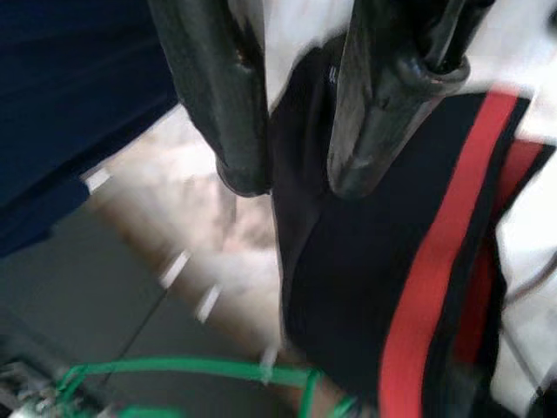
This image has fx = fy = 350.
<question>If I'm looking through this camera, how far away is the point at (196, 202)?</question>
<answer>roughly 1096mm</answer>
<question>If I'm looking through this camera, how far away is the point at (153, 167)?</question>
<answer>roughly 1059mm</answer>
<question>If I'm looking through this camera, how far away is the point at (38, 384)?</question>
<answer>roughly 831mm</answer>
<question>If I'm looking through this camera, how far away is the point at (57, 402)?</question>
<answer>roughly 860mm</answer>
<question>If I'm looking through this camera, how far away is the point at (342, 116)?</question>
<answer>roughly 78mm</answer>
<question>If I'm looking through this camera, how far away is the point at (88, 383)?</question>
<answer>roughly 867mm</answer>
